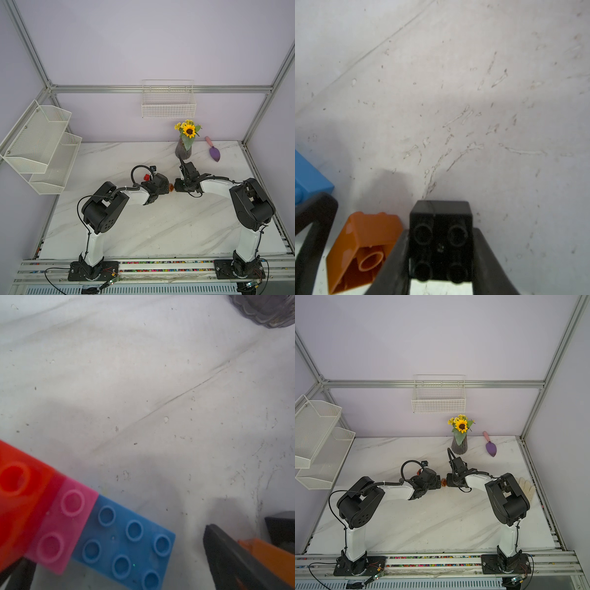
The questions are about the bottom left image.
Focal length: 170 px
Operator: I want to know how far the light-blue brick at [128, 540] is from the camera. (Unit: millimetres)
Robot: ~82 mm.
